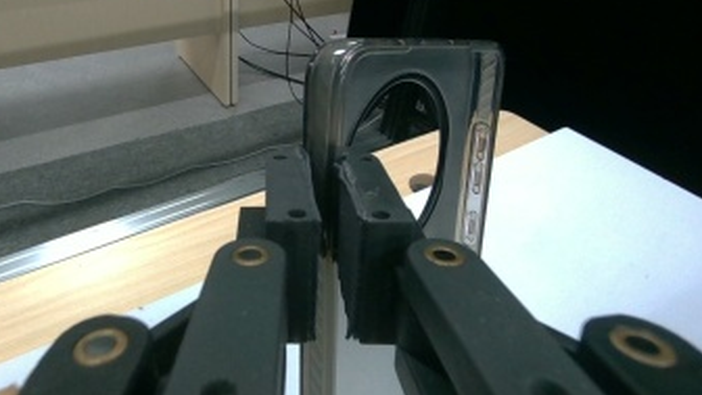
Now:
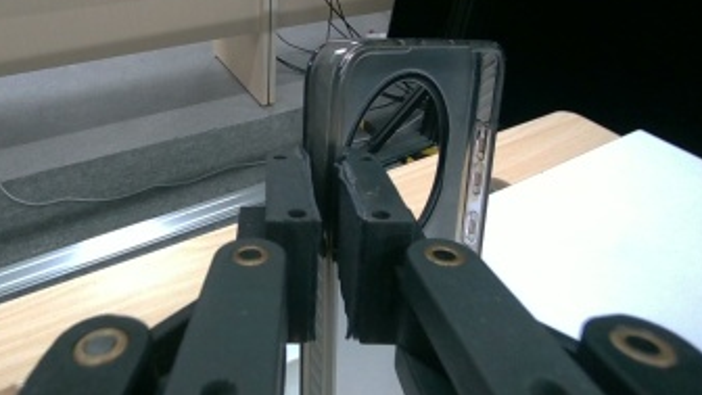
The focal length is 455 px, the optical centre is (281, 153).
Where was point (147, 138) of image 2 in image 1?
[107, 140]
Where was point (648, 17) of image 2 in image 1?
[585, 21]
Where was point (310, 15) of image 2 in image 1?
[271, 16]
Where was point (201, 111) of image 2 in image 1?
[163, 112]
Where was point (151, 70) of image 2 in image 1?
[113, 70]
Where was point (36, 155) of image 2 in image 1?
out of view
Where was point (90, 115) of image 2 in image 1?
[49, 117]
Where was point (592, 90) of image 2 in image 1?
[537, 90]
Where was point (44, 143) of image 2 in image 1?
[0, 145]
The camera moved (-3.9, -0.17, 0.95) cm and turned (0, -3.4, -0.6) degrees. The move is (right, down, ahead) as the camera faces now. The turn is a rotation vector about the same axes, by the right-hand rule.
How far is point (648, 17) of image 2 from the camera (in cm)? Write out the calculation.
Same point in image 1: (585, 21)
Lens distortion: small
With the camera's turn undone = (585, 21) rotated by (0, 3.4, 0.6) degrees = (627, 19)
Parallax in x = 627 - 648 = -21 px
Pixels from centre = 627 - 281 = 346 px
Depth = (focal length · move right - pixels from centre · move ahead) / parallax = (455 · (-3.9) - 346 · 0.95) / (-21) = (-1774.5 - 328.7) / (-21) = -2103.2 / (-21) = 100.2 cm
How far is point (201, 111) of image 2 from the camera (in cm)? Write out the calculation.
Same point in image 1: (163, 112)
Lens distortion: small
With the camera's turn undone = (163, 112) rotated by (0, 3.4, 0.6) degrees = (192, 111)
Parallax in x = 192 - 201 = -9 px, too small to triangulate
Depth by eye ≈ 184.7 cm
